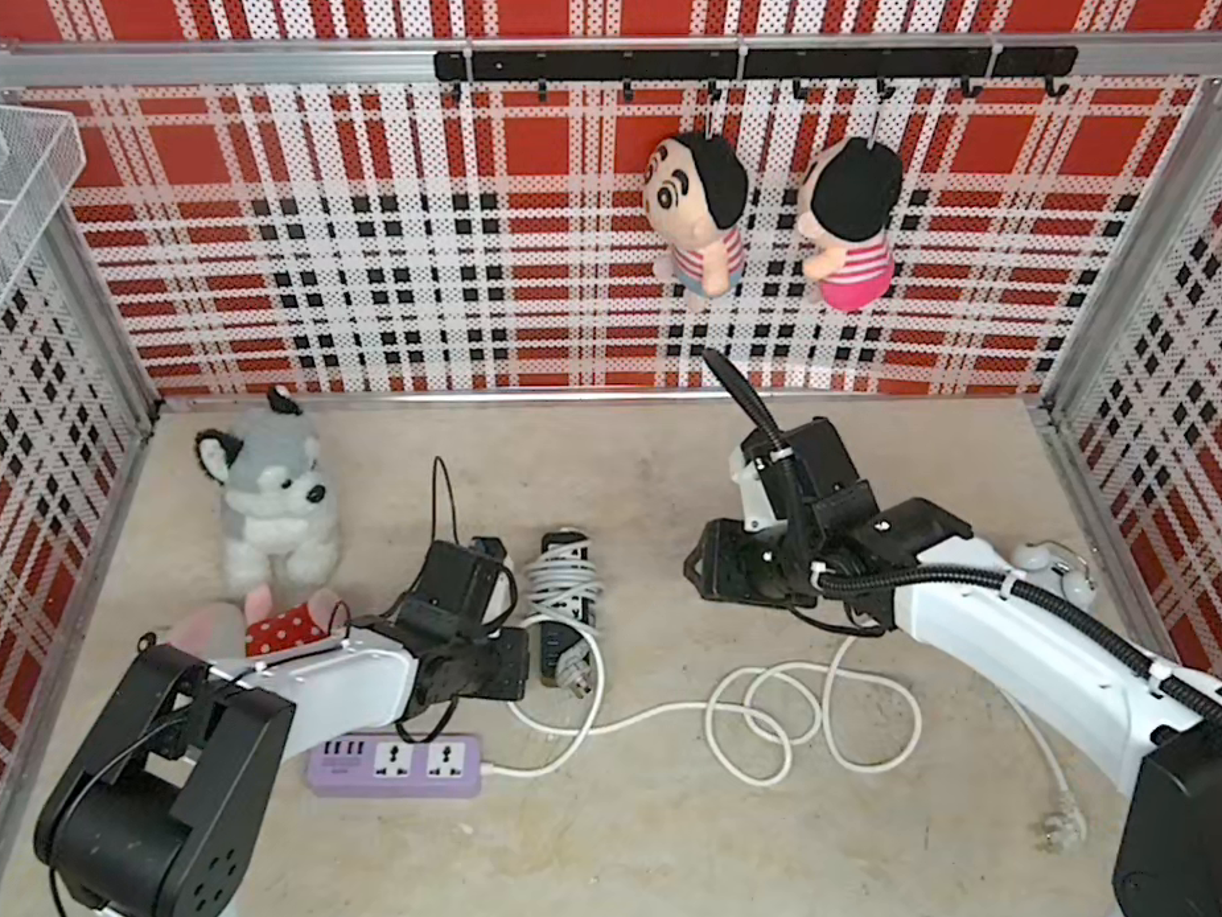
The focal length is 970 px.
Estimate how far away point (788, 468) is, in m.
0.679
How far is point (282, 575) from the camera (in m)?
1.054
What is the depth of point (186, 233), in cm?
108.7
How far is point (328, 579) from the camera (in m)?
1.056
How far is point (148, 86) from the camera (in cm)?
95.3
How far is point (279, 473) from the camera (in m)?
0.921
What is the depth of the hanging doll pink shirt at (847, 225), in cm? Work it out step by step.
Edge pixels: (841, 313), (853, 137)
Physical size ≈ 17.7 cm
Size in pixels = √((853 - 841)² + (313 - 137)²) = 176 px
Distance from the camera = focal length · physical size / size in pixels = 970 · 17.7 / 176 = 97.6 cm
